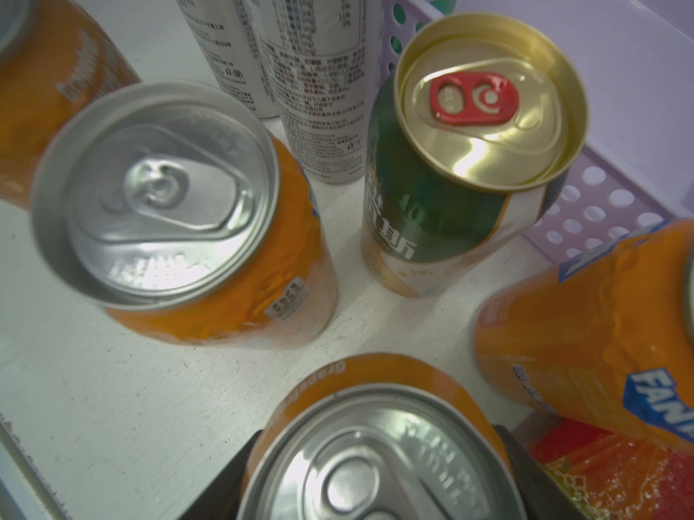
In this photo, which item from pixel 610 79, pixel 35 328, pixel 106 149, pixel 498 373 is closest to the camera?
pixel 106 149

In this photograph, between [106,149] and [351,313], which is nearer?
[106,149]

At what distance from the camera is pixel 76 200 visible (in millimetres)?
70

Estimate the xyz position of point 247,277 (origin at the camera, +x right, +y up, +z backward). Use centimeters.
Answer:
(-2.4, -0.4, -7.2)

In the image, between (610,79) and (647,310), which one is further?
(610,79)

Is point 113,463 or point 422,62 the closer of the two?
point 422,62

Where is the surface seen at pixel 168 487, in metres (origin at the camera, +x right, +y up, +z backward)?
(-0.093, -0.111, -0.151)

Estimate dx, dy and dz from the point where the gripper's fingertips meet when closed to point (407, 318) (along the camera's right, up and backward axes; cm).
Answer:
(3.0, 2.0, -8.4)

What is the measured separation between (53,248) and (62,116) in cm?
4.2

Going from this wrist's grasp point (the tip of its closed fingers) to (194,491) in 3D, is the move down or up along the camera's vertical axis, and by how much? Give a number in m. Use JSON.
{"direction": "down", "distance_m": 0.059}

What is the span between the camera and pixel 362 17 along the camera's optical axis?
0.106m

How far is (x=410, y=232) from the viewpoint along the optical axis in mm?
97

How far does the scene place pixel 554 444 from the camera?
5.24 inches

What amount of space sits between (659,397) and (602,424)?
0.105ft

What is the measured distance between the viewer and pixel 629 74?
226mm

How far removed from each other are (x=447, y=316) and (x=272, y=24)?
0.521 feet

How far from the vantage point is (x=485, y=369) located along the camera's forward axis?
0.161 m

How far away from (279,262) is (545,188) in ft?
0.240

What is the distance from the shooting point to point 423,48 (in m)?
0.084

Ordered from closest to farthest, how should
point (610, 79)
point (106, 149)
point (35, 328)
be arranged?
point (106, 149) → point (35, 328) → point (610, 79)

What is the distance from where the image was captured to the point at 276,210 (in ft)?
0.237

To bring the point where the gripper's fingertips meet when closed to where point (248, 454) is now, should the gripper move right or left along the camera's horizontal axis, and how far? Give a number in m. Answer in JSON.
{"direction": "left", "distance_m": 0.035}

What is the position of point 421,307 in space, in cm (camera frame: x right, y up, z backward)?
(4.7, -2.8, -17.9)

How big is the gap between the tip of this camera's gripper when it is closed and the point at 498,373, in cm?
9.0

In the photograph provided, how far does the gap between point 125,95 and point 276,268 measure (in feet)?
0.175

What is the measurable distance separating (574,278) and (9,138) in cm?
17.4

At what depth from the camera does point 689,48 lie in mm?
231
